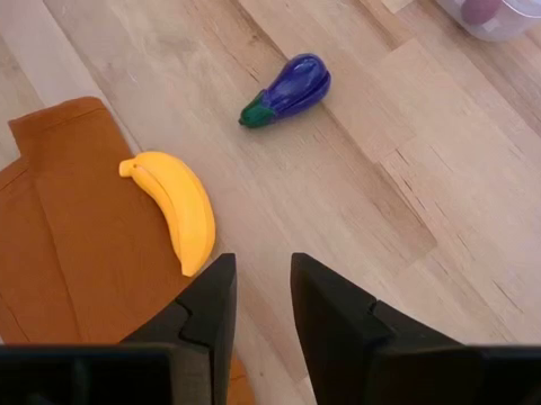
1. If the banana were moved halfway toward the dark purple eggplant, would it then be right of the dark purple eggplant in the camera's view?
No.
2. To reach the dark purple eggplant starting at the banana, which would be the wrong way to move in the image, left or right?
Left.
